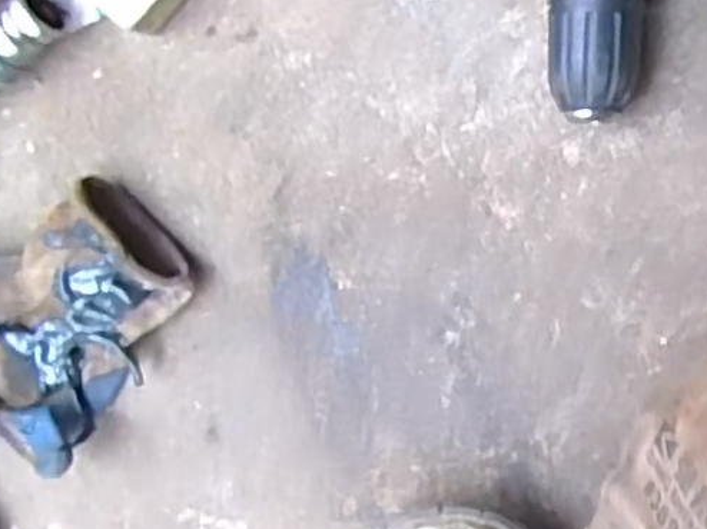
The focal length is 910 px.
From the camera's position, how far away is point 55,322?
0.492 meters

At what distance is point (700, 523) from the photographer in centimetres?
24.5

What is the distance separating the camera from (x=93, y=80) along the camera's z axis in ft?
1.578

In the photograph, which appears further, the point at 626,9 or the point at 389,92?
the point at 389,92

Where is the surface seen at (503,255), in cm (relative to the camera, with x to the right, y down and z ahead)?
(7.2, -0.4, 43.2)

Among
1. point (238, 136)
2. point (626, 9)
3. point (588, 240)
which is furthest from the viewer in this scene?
point (238, 136)

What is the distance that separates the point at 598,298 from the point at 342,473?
159 mm

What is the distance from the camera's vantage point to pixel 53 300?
1.601ft

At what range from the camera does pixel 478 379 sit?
0.444 m

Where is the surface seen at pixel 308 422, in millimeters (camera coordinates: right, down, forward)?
(-22, 80, 474)

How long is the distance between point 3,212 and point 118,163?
0.232ft

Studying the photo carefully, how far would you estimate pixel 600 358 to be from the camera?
0.426 metres

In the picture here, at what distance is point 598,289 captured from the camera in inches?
16.61

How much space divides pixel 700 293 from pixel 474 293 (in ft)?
0.352

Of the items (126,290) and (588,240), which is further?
(126,290)

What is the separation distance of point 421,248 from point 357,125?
0.068m

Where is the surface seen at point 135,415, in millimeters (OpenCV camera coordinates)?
(-110, 77, 494)

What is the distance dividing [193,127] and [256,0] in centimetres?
7.2

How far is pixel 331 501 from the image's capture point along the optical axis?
47.6 centimetres

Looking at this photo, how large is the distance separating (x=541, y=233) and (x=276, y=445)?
17.6 cm

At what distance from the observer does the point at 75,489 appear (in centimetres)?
51.1

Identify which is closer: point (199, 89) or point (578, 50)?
point (578, 50)

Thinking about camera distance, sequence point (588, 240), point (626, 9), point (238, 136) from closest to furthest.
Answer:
1. point (626, 9)
2. point (588, 240)
3. point (238, 136)
